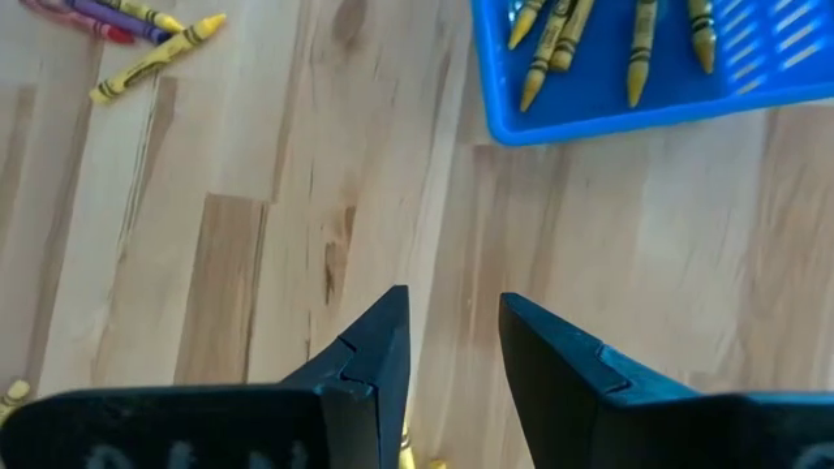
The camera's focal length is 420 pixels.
<question>How far must you still advance to be level with the yellow crayon at (198, 33)? I need it in cm.</question>
<answer>16.1 cm</answer>
<question>To center the yellow crayon at (198, 33) on the gripper's axis, what sideways and vertical motion is required? I need it in cm.</question>
<answer>Left: 13.6 cm / up: 7.9 cm</answer>
<question>In the wrist camera, up or down from the end effector centerline, how far is the red crayon at (106, 33)? I need it in cm.</question>
<answer>Up: 8.1 cm</answer>
<question>How far forward, along the gripper's axis, is the red crayon at (106, 33) from the tips of the jaws? I need it in cm.</question>
<answer>17.6 cm</answer>
<question>whats the distance to the blue basket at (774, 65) from the gripper fingers
I need it in cm.</question>
<answer>14.9 cm</answer>
<question>Is the red crayon at (106, 33) right of the gripper or left of it?</question>
<answer>Left</answer>
